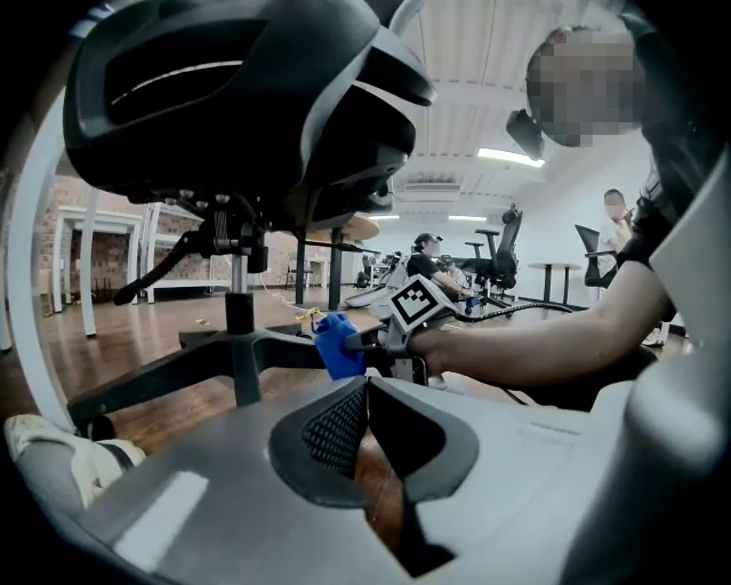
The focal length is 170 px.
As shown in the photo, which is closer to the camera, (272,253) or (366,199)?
(366,199)

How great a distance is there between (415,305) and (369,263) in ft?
16.569

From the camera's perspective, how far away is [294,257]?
3.411 m

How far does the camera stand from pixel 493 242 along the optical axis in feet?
4.607

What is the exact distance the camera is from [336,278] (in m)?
1.411

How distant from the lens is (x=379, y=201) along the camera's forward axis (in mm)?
312

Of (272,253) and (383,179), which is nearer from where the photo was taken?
(383,179)

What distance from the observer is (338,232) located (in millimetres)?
1377

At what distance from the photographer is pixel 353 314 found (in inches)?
51.09

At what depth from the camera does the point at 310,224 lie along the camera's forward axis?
1.293 ft

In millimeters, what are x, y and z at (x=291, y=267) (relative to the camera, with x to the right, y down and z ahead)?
(-1502, -485, 3420)

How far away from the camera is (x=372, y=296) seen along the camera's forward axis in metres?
1.589

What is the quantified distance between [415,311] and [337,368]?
17.5 centimetres

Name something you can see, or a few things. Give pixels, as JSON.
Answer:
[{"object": "chair legs", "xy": [159, 371]}]

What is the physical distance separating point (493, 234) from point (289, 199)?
1825mm

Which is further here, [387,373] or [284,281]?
[284,281]

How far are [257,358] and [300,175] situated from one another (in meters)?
0.260

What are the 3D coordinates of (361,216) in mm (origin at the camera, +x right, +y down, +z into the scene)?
(-18, -555, 1218)
